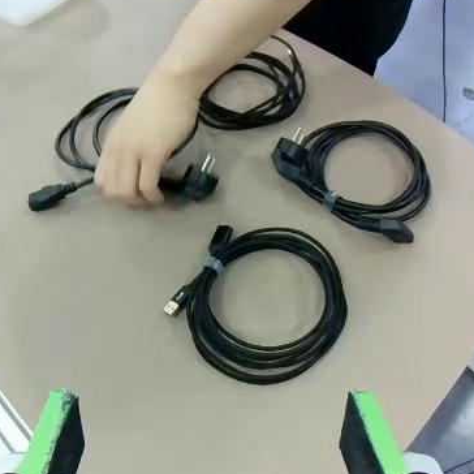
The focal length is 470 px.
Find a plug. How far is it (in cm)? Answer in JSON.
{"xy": [289, 156], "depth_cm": 48.8}
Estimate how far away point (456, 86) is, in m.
1.730
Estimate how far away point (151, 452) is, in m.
0.411
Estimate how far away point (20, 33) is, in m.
0.692
